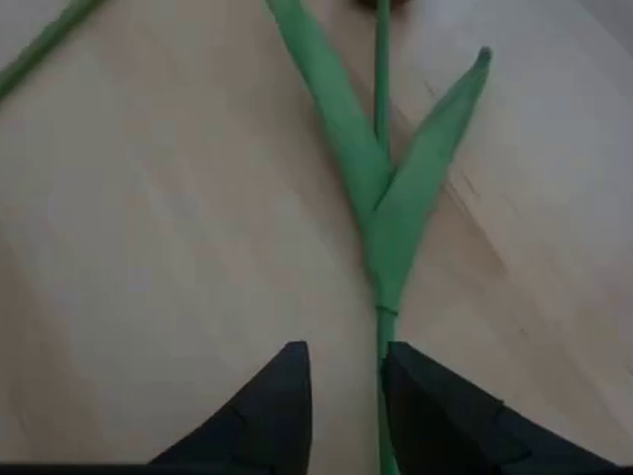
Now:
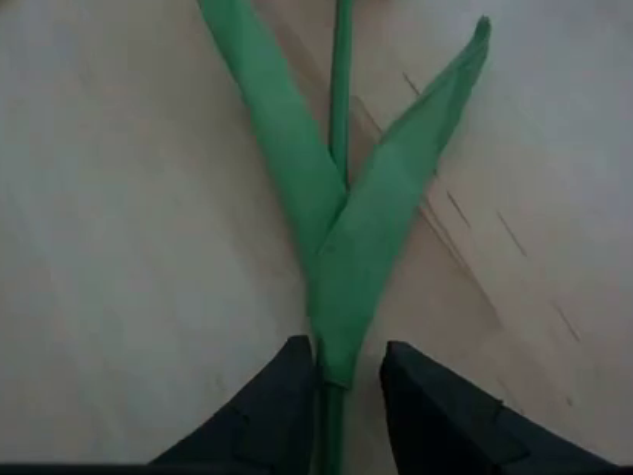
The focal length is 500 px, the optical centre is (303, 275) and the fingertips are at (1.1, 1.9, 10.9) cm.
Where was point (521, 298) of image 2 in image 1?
[520, 253]
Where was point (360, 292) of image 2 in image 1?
[404, 244]
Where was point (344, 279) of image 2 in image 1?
[392, 233]
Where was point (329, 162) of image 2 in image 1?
[376, 144]
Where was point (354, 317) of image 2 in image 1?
[400, 262]
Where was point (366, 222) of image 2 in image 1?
[406, 194]
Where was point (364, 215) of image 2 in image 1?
[405, 186]
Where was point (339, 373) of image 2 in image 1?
[389, 300]
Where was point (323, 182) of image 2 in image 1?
[375, 160]
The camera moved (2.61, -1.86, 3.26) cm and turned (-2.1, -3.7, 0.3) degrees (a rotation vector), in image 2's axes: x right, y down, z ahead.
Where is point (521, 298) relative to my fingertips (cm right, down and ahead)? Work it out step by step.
In image 1: (520, 253)
Lens distortion: small
Without the rotation = (520, 253) rotated by (2.1, 3.7, -0.3) degrees = (560, 232)
Disparity in y = 232 - 298 = -66 px
Pixels from centre = 232 - 275 = -43 px
Depth = (focal length * move down - pixels from centre * move ahead) / disparity = (500 * (-1.86) - (-43) * 3.26) / (-66) = (-930 - (-140.18)) / (-66) = -789.82 / (-66) = 12.0 cm
Right of the camera = (x - centre x) * depth / focal length = (521 - 303) * 12.0 / 500 = 5.2 cm
Down from the camera = (y - centre y) * depth / focal length = (298 - 275) * 12.0 / 500 = 0.6 cm
Offset = (right, down, depth) - fingertips = (5.2, 0.6, 12.0) - (1.1, 1.9, 10.9) = (4.1, -1.3, 1.1) cm
Would closing now pinch that exact spot? maybe
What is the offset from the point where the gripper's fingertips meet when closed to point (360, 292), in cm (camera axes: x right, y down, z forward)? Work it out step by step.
In image 1: (404, 244)
Lens distortion: small
Without the rotation = (404, 244) rotated by (2.1, 3.7, -0.3) degrees = (438, 224)
Disparity in x = 438 - 360 = 78 px
Pixels from centre = 438 - 303 = 135 px
Depth = (focal length * move right - pixels from centre * move ahead) / disparity = (500 * 2.61 - 135 * 3.26) / 78 = (1305 - 440.1) / 78 = 864.9 / 78 = 11.1 cm
Right of the camera = (x - centre x) * depth / focal length = (360 - 303) * 11.1 / 500 = 1.3 cm
Down from the camera = (y - centre y) * depth / focal length = (292 - 275) * 11.1 / 500 = 0.4 cm
Offset = (right, down, depth) - fingertips = (1.3, 0.4, 11.1) - (1.1, 1.9, 10.9) = (0.2, -1.5, 0.2) cm
Would closing now pinch that exact spot? maybe
